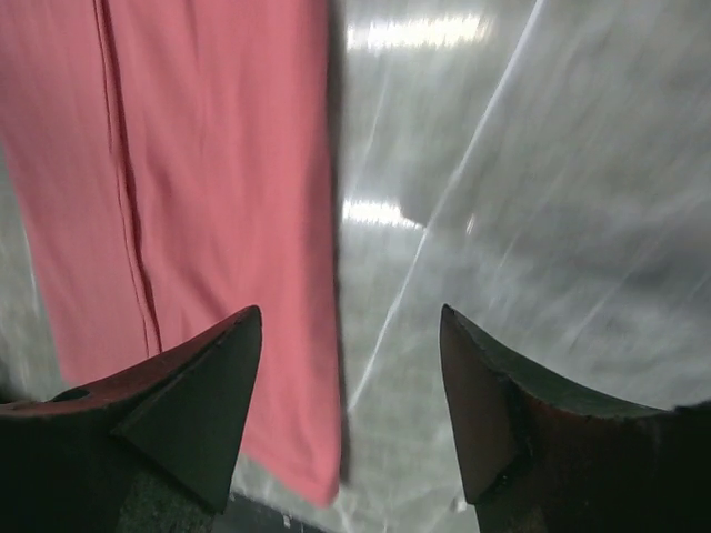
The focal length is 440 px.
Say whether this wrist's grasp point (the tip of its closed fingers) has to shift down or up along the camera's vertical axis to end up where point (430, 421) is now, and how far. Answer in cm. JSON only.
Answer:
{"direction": "down", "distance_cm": 6.5}

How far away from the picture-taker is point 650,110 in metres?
0.144

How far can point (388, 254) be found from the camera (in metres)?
0.206

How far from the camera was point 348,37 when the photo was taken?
0.177 m

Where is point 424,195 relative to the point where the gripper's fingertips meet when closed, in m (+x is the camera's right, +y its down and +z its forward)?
(0.031, -0.048, 0.039)

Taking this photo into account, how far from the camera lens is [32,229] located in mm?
325

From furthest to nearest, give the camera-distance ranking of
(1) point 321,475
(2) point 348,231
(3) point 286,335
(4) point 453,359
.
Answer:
(1) point 321,475 → (3) point 286,335 → (2) point 348,231 → (4) point 453,359

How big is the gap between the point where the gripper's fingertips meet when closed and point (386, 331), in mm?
77

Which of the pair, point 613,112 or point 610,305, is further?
point 610,305

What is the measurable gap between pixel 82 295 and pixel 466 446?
0.323 meters

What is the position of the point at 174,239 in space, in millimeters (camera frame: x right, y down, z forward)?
(-113, -15, 261)

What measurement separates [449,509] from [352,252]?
162 mm

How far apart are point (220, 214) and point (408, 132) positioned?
116 millimetres

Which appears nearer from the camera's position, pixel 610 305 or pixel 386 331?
pixel 610 305

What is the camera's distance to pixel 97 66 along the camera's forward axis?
0.233 m

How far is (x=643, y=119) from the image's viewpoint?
14.6 centimetres

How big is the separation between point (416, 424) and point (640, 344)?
0.389 ft

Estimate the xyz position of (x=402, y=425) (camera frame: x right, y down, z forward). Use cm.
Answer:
(2.1, 9.0, 24.2)

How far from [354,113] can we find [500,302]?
0.340ft

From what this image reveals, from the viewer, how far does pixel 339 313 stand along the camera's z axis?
0.232m

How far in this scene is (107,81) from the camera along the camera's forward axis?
233mm

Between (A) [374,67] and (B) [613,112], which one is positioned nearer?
(B) [613,112]

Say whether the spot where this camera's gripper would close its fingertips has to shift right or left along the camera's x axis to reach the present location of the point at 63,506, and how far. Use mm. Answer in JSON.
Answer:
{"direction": "left", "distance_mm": 35}

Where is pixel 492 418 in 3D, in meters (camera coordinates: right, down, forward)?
(0.026, 0.031, 0.088)

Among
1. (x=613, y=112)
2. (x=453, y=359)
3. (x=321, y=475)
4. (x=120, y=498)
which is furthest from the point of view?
(x=321, y=475)

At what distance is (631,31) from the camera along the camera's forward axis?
13.9 cm

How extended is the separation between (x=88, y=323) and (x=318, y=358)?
0.210 meters
